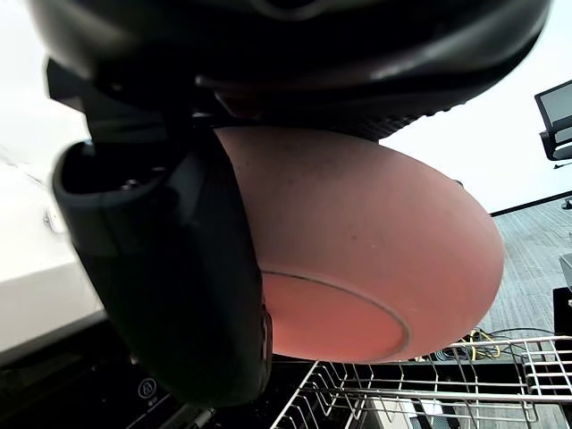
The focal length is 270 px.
Input: What's the distance to the spot at (253, 238) from the camera position? I need it in cm. No need to be exact. Answer in a sentence.
Output: The camera is 8 cm from the spot at (253, 238).
Input: Which object lies further away from the lens, the spot at (483, 60) or the spot at (29, 354)? Answer in a sentence.
Output: The spot at (29, 354) is farther.
Input: Is the spot at (532, 304) further away from the camera than the spot at (341, 306)?
Output: Yes.
Input: distance camera the spot at (417, 214)
I need it in cm. No need to be exact. Answer in a sentence.
Output: It's roughly 8 cm from the lens.
Input: How far from the camera would you say the spot at (374, 176) is? I need it in cm. No need to be exact. Answer in a sentence.
Output: The camera is 8 cm from the spot at (374, 176).
Input: What's the length of the vector from the spot at (374, 176) to the spot at (253, 238)? I need it in cm. No need to be exact. Tell me briefly.
Output: Just about 4 cm.
Input: Based on this photo, what's the distance between the spot at (417, 214) and the spot at (483, 60)? I need it in cm. No need to be exact. Tell me briefly.
Output: About 4 cm apart.
